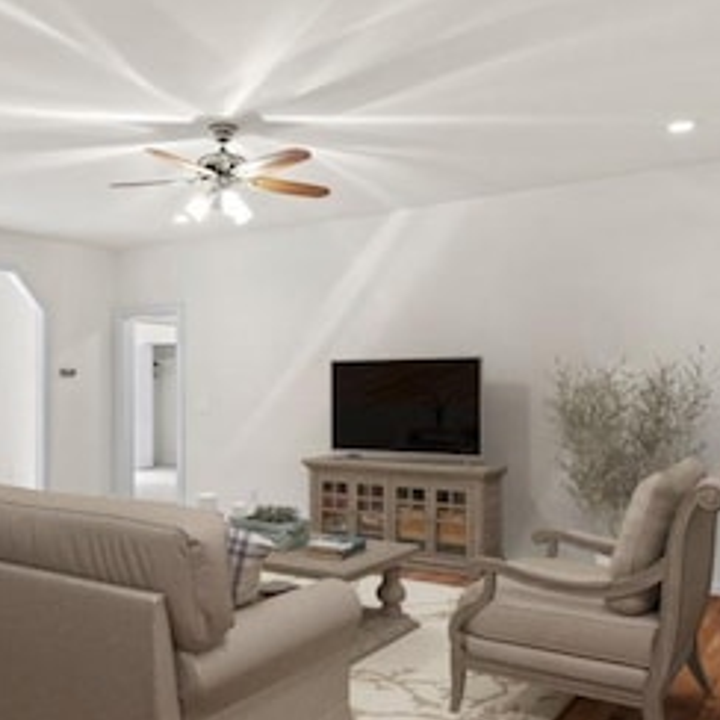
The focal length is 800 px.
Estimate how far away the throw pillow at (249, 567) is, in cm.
233.4
